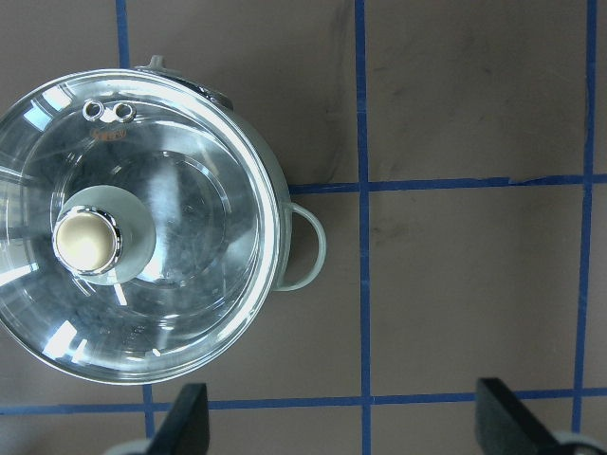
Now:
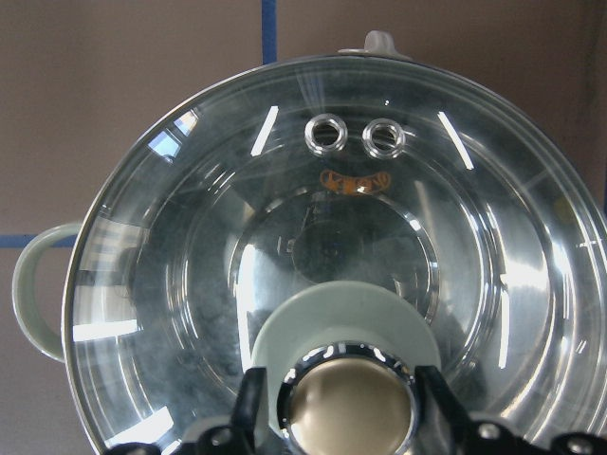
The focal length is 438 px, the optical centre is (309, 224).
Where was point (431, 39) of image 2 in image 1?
[232, 57]
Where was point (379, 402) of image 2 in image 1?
[94, 231]
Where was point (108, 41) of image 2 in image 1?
[16, 63]
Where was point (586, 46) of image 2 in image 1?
[335, 60]
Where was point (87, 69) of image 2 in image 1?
[3, 82]
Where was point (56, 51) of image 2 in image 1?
out of view
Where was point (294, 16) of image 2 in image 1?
[140, 44]
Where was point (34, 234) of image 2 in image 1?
out of view
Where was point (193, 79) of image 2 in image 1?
hidden
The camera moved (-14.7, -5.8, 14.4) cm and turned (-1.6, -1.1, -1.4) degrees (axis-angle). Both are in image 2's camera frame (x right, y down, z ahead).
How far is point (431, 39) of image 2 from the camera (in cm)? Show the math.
In image 1: (232, 57)
Lens distortion: small
Corrected for the turn = (232, 57) rotated by (1.6, 1.1, 1.4) degrees = (244, 42)
Shift in x = 244 - 431 = -187 px
Pixels from centre = 244 - 309 = -65 px
Depth = (focal length · move right - pixels from centre · move ahead) / shift = (438 · (-14.7) - (-65) · 14.4) / (-187) = (-6438.6 - (-936)) / (-187) = -5502.6 / (-187) = 29.4 cm
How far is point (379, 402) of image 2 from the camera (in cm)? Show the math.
In image 1: (94, 231)
Lens distortion: small
Corrected for the turn = (94, 231) rotated by (1.6, 1.1, 1.4) degrees = (104, 214)
Shift in x = 104 - 379 = -275 px
Pixels from centre = 104 - 309 = -205 px
Depth = (focal length · move right - pixels from centre · move ahead) / shift = (438 · (-14.7) - (-205) · 14.4) / (-275) = (-6438.6 - (-2952)) / (-275) = -3486.6 / (-275) = 12.7 cm
